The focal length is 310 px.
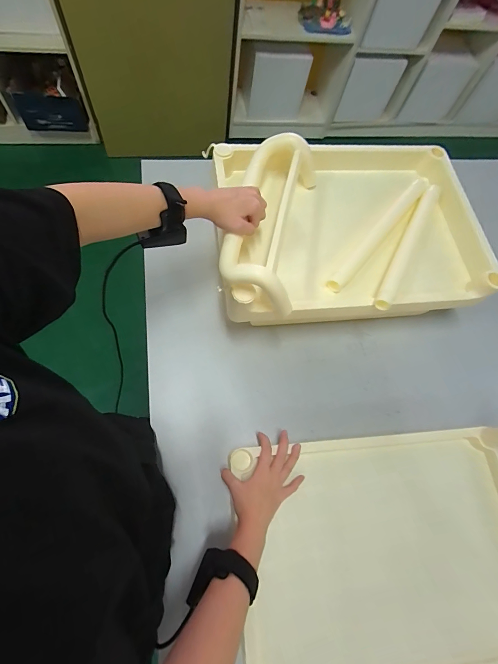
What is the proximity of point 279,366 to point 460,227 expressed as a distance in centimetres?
41.9

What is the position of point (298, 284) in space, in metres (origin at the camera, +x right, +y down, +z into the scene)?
(0.081, -0.079, 0.532)

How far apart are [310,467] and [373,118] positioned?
6.856 ft

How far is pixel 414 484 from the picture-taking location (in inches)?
20.72

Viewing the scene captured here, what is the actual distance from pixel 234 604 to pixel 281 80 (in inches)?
84.22

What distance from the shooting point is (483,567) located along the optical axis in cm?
48.8

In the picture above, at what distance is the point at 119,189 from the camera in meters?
0.358

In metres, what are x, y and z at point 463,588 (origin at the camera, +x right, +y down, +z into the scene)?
(0.328, 0.398, 0.473)

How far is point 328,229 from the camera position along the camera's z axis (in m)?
0.599

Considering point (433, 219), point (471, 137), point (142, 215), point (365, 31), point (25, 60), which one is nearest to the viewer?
point (142, 215)

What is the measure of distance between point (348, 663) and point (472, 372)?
53.1cm

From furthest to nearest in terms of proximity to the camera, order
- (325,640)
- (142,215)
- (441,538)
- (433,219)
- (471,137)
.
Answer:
(471,137), (433,219), (441,538), (325,640), (142,215)

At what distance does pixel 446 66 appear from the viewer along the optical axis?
5.652 feet

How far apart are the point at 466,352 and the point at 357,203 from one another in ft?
1.226

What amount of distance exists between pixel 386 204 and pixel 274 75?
4.979 feet

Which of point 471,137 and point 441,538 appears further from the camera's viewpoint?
point 471,137

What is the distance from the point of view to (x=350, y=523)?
1.626 ft

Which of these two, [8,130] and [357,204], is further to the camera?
[8,130]

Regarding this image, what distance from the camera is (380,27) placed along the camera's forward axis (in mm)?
1513

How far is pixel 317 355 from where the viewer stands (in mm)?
603

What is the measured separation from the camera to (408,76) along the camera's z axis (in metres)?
1.723

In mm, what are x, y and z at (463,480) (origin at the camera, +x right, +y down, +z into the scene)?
(360, 254, 530)

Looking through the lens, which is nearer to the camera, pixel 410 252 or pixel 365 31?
pixel 410 252
